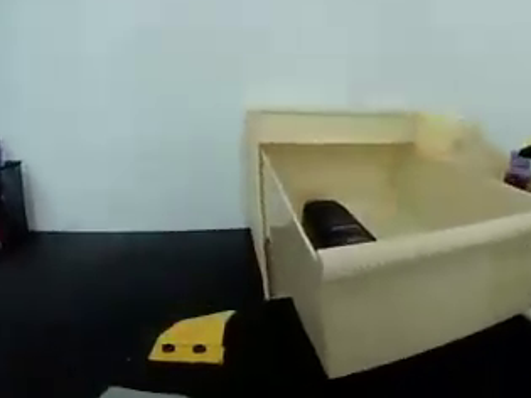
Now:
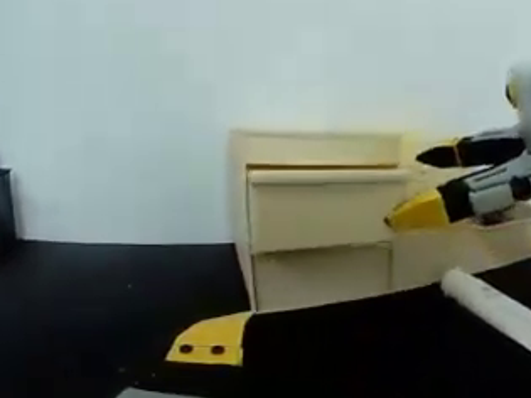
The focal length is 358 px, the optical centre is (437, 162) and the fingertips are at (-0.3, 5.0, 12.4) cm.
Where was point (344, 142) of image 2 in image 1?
[362, 121]
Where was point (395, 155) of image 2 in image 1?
[412, 134]
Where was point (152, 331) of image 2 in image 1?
[143, 327]
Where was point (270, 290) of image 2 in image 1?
[284, 276]
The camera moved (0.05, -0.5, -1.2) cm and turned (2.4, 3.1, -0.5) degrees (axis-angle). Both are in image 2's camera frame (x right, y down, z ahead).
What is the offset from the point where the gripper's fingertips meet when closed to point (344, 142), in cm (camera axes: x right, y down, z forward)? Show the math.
In image 1: (362, 121)
Lens distortion: small
With the camera's turn undone = (362, 121) rotated by (-2.4, -3.1, 0.5) degrees = (342, 135)
Parallax in y = 135 - 142 = -7 px, too small to triangulate
Estimated depth ≈ 27.9 cm
Right of the camera ≈ -7.4 cm
Down from the camera ≈ -1.6 cm
Offset = (right, down, depth) - fingertips = (-7.4, -1.6, 27.9) - (-0.3, 5.0, 12.4) = (-7.1, -6.6, 15.5) cm
Between the fingers? no
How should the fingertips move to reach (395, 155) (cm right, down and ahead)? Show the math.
In image 1: (412, 134)
Lens distortion: small
With the camera's turn undone = (412, 134) rotated by (-2.4, -3.1, 0.5) degrees = (393, 149)
Parallax in y = 149 - 155 = -6 px, too small to triangulate
Estimated depth ≈ 30.8 cm
Right of the camera = (x - centre x) × depth / focal length = (395 - 437) × 30.8 / 358 = -3.6 cm
Down from the camera = (y - centre y) × depth / focal length = (155 - 162) × 30.8 / 358 = -0.6 cm
Offset = (right, down, depth) - fingertips = (-3.6, -0.6, 30.8) - (-0.3, 5.0, 12.4) = (-3.3, -5.6, 18.4) cm
Between the fingers? no
